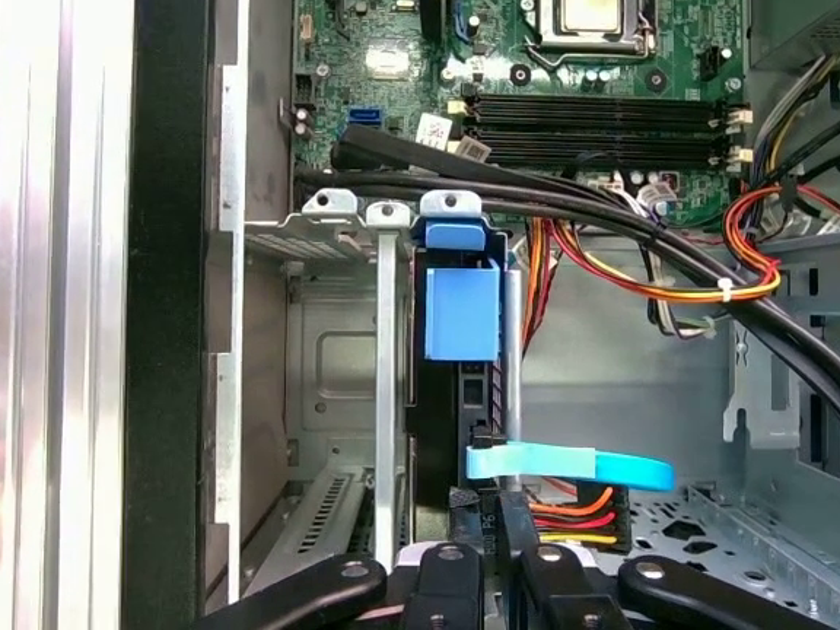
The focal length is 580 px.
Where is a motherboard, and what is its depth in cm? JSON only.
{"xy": [550, 50], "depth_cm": 30.7}
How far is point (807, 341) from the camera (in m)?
0.216
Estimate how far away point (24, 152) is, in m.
0.311
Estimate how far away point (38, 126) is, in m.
0.312
